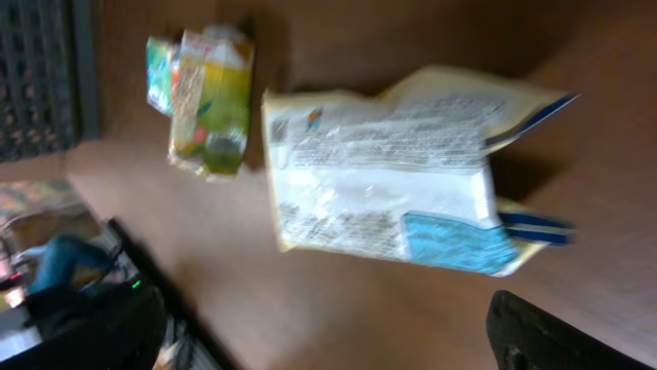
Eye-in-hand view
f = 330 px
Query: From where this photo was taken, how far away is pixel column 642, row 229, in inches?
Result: 6.1 in
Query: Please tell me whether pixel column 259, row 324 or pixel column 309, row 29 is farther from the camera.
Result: pixel column 259, row 324
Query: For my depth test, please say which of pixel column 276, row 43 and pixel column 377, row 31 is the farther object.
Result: pixel column 276, row 43
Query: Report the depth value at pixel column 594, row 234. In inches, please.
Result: 6.6 in
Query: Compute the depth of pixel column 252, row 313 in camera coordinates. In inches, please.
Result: 15.5 in
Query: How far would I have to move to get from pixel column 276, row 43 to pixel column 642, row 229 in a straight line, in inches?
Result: 10.8 in
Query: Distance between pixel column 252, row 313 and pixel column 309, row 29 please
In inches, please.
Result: 12.4 in
